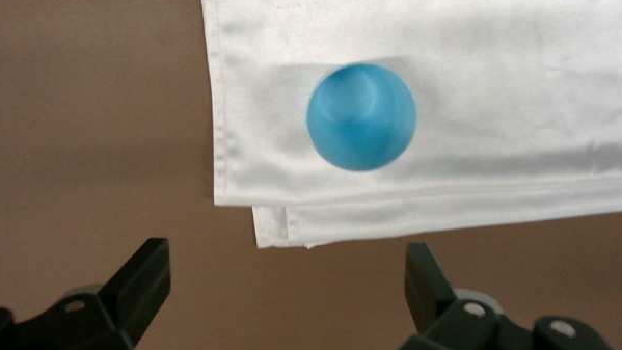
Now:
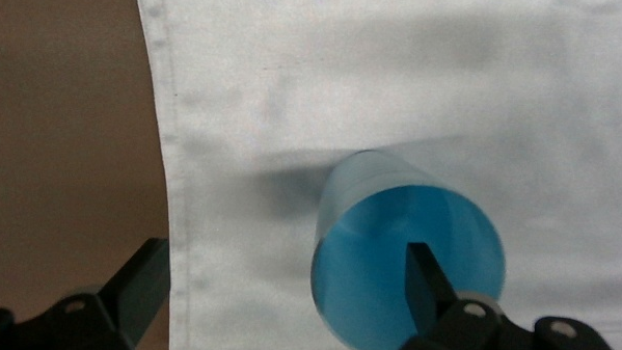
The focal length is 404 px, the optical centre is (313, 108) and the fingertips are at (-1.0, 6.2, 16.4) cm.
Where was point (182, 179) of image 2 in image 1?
[222, 82]
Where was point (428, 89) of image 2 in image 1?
[386, 24]
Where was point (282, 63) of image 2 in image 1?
[289, 4]
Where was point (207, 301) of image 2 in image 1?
[238, 163]
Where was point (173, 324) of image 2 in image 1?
[216, 177]
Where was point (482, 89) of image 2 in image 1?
[422, 24]
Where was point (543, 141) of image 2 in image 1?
[465, 61]
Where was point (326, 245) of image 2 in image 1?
[318, 130]
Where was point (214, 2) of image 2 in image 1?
out of view
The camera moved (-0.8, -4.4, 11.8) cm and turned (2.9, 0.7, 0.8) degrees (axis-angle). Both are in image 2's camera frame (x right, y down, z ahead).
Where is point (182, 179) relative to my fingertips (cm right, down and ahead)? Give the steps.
In image 1: (222, 82)
Lens distortion: small
With the camera's turn undone = (222, 82) rotated by (-2.9, -0.7, -0.8) degrees = (217, 104)
Parallax in y = 104 − 179 = -75 px
Pixels from centre = 104 − 108 = -4 px
Depth = (focal length × move down − pixels from centre × move ahead) ÷ parallax = (404 × (-4.4) − (-4) × 11.8) ÷ (-75) = (-1777.6 − (-47.2)) ÷ (-75) = -1730.4 ÷ (-75) = 23.1 cm
Right of the camera = (x − centre x) × depth ÷ focal length = (182 − 313) × 23.1 ÷ 404 = -7.5 cm
Down from the camera = (y − centre y) × depth ÷ focal length = (179 − 108) × 23.1 ÷ 404 = 4.1 cm
From the fingertips = (right, down, depth) − fingertips = (-7.5, 4.1, 23.1) − (-1.0, 6.2, 16.4) = (-6.5, -2.1, 6.7) cm
Between the fingers? no
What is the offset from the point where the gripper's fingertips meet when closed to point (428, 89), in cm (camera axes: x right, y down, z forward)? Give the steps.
In image 1: (386, 24)
Lens distortion: small
With the camera's turn undone = (386, 24) rotated by (-2.9, -0.7, -0.8) degrees = (379, 44)
Parallax in x = 379 − 428 = -49 px
Pixels from centre = 379 − 313 = 66 px
Depth = (focal length × move right − pixels from centre × move ahead) ÷ parallax = (404 × (-0.8) − 66 × 11.8) ÷ (-49) = (-323.2 − 778.8) ÷ (-49) = -1102 ÷ (-49) = 22.5 cm
Right of the camera = (x − centre x) × depth ÷ focal length = (428 − 313) × 22.5 ÷ 404 = 6.4 cm
Down from the camera = (y − centre y) × depth ÷ focal length = (89 − 108) × 22.5 ÷ 404 = -1.1 cm
From the fingertips = (right, down, depth) − fingertips = (6.4, -1.1, 22.5) − (-1.0, 6.2, 16.4) = (7.4, -7.3, 6.1) cm
Between the fingers? no
